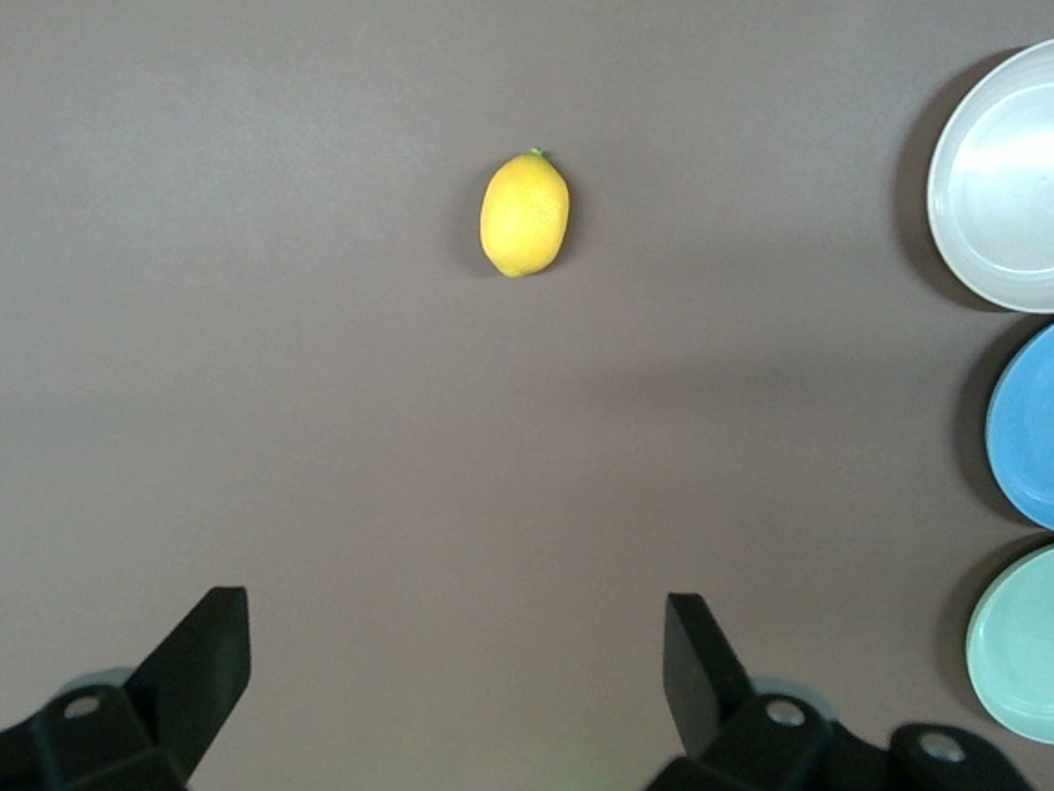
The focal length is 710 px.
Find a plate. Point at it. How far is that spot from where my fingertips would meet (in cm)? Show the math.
Where the fingertips would meet: at (458, 628), depth ≈ 16.4 cm
Plate: at (1005, 161), depth ≈ 52.3 cm
Ahead = object depth - fingertip depth = 52.3 - 16.4 = 35.9 cm
Right of the fingertips ≈ 38.5 cm
Down from the fingertips ≈ -21.1 cm
Straight-line distance = √(ahead² + right² + down²) = √(35.9² + 38.5² + (-21.1)²) = 56.7 cm
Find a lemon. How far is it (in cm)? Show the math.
Location: (527, 196)
Edge pixels: (525, 154), (525, 274)
Apparent span = 274 - 154 = 120 px
True span ≈ 8.6 cm
Depth = focal length · true span / apparent span = 710 · 8.6 / 120 = 50.9 cm
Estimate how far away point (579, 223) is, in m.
0.551
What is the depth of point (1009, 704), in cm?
61.9
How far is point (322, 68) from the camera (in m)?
0.530
